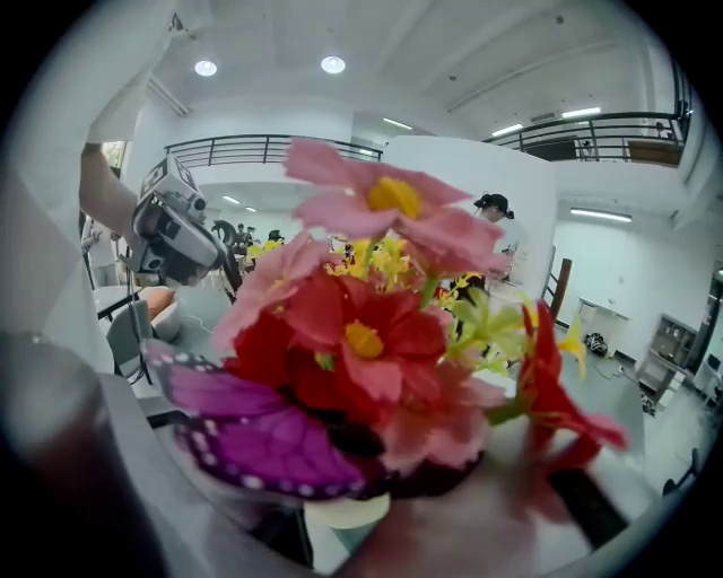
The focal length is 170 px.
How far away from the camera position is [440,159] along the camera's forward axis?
2.19 meters

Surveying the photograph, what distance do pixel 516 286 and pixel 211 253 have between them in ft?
6.55

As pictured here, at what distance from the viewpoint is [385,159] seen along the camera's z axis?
3788mm

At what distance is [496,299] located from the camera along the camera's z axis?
121.6 cm

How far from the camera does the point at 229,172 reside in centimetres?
304.8

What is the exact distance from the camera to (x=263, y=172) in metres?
3.34

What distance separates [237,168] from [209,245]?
4.96 m

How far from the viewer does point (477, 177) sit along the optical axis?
5.473 ft

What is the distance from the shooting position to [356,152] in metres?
3.96

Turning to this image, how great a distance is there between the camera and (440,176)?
7.344 feet

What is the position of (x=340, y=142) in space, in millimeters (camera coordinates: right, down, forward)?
(-570, -3817, 3722)

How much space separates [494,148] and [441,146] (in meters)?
1.01

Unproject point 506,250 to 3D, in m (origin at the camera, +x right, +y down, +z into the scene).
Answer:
(1.468, -0.371, 1.411)

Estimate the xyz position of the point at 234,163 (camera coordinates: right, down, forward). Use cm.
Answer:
(-310.3, -300.5, 302.3)

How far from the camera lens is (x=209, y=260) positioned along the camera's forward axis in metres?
0.16
